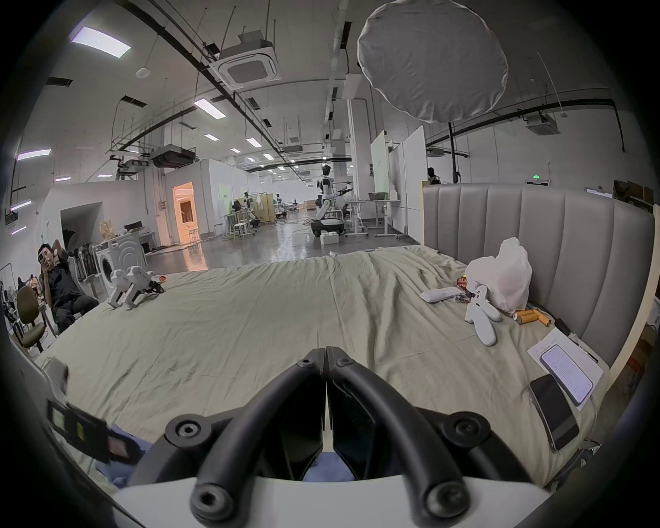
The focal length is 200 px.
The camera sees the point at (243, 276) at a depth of 33.8 inches.
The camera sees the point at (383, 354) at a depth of 14.0 inches.
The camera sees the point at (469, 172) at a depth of 245.9 inches.
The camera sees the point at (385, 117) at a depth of 204.5 inches.
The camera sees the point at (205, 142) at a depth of 214.8 inches.
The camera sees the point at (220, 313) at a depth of 21.6 inches.
